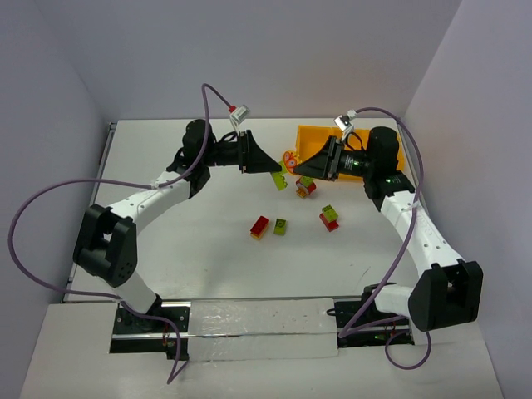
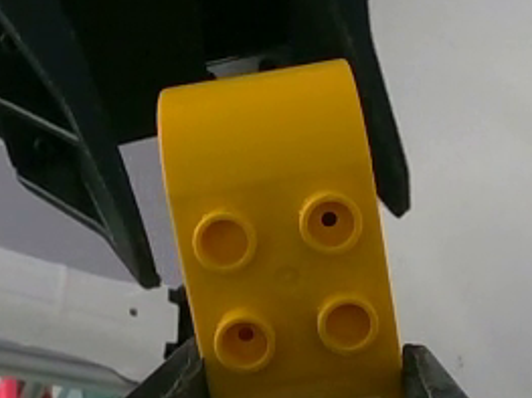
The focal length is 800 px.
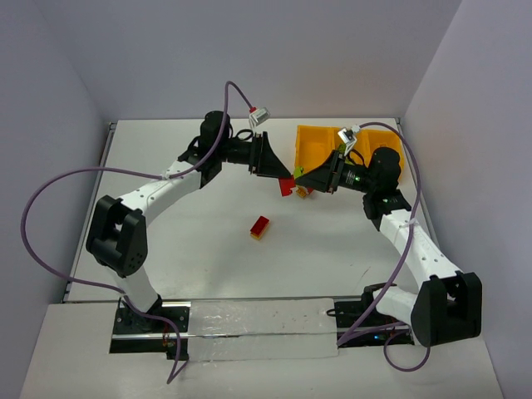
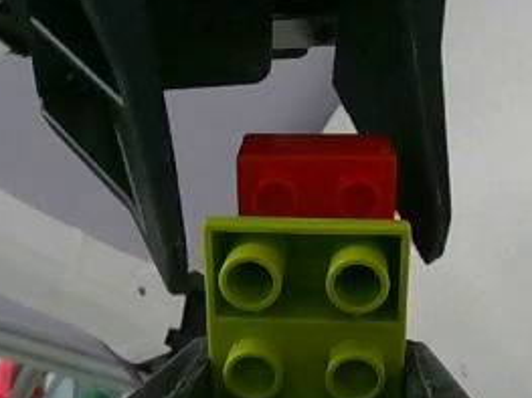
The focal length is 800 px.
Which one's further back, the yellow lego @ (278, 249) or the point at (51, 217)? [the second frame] point at (51, 217)
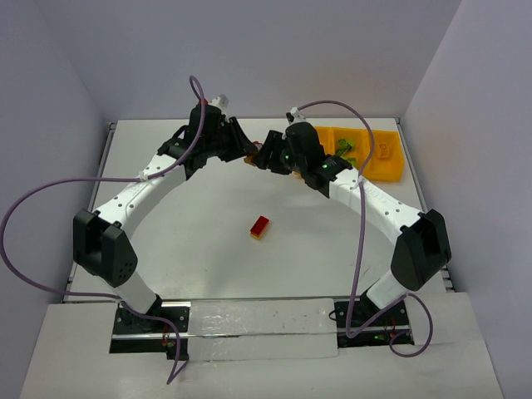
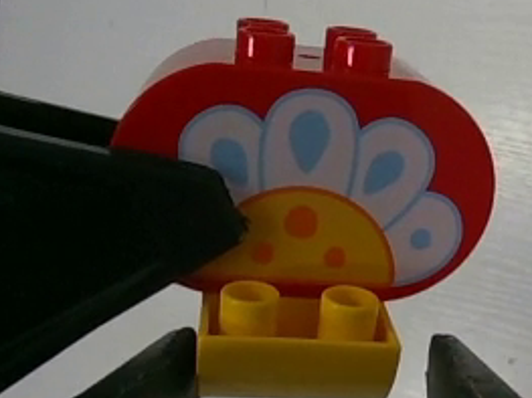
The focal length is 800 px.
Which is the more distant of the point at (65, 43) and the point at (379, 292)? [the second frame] point at (65, 43)
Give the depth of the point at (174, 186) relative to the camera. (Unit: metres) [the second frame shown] 0.127
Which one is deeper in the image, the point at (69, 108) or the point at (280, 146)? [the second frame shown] point at (69, 108)
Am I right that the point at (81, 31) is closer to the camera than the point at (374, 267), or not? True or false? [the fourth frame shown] false
